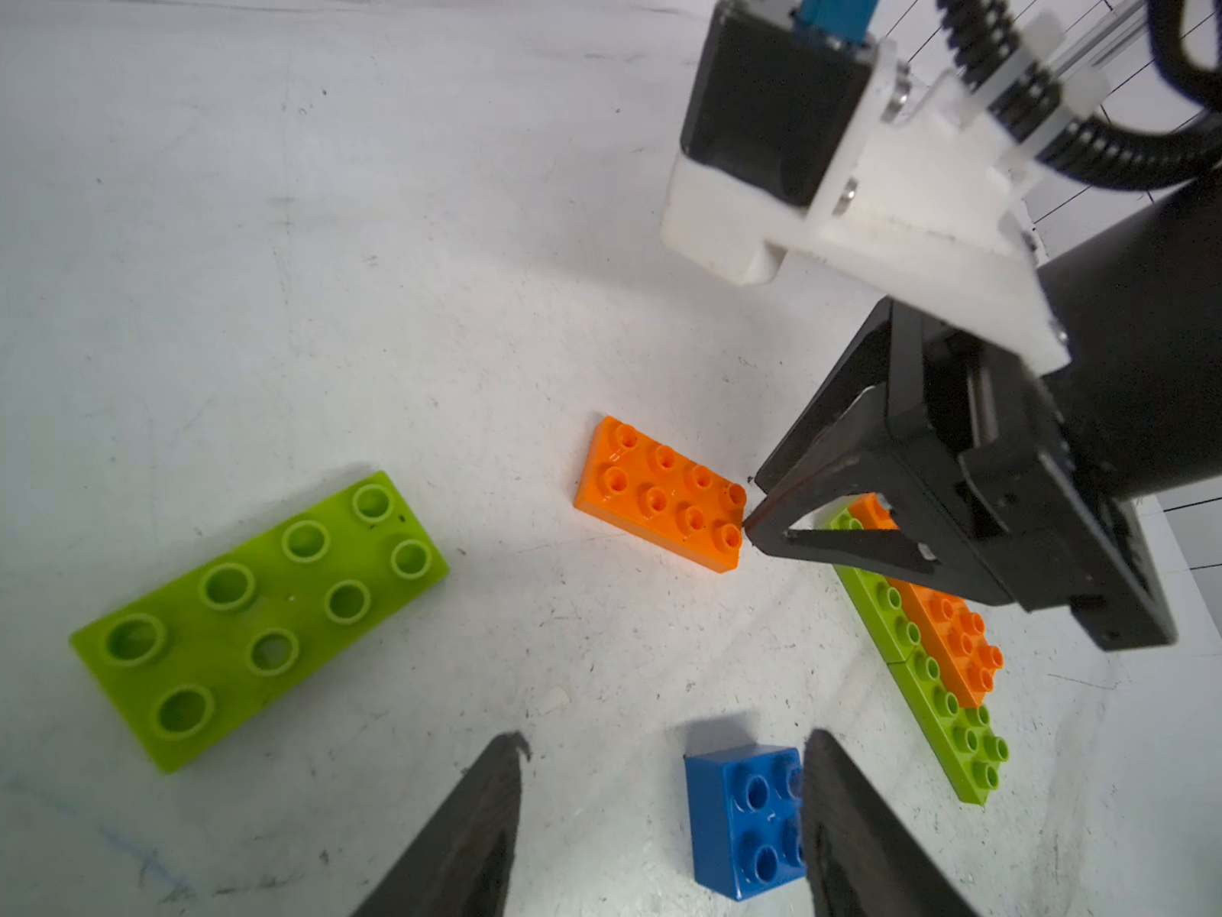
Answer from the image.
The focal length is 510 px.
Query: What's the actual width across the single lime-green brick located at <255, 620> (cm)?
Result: Approx. 3.0 centimeters.
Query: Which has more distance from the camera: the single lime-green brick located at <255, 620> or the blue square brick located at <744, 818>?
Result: The blue square brick.
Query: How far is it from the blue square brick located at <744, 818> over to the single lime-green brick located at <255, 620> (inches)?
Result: Approx. 5.3 inches.
